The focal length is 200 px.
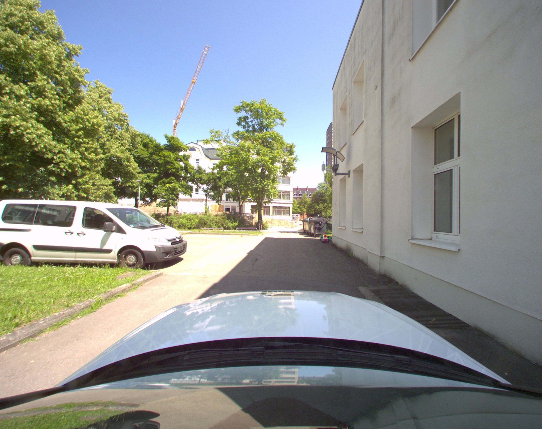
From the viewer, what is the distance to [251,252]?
8413 millimetres

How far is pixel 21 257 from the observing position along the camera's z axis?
5487 mm

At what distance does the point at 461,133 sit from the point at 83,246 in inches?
333

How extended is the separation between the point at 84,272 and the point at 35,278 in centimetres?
73

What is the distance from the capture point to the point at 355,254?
7.37 metres

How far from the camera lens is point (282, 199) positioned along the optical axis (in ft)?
198

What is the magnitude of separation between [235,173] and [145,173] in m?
9.95

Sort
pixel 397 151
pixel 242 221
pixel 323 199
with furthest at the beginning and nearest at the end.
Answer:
pixel 323 199 → pixel 242 221 → pixel 397 151

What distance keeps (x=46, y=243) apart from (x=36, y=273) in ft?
4.16

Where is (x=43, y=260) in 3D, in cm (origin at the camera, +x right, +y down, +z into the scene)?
(-624, 125, 548)

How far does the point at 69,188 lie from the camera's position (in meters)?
10.9

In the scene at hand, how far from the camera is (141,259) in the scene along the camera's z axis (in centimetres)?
554

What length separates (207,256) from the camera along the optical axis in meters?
7.53

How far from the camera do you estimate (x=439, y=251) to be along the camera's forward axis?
3.29 m

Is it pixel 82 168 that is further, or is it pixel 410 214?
pixel 82 168

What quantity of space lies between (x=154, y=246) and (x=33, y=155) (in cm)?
1186

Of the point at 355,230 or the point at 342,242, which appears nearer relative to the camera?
the point at 355,230

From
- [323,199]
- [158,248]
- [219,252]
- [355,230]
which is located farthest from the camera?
[323,199]

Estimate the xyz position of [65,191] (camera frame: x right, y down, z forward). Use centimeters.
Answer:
(-1134, -117, 1100)

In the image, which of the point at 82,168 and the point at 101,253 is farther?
the point at 82,168

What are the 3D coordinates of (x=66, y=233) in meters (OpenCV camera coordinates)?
(-5.61, 0.54, 5.47)

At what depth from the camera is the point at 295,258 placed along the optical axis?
7.12 meters

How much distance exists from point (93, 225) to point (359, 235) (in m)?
8.36
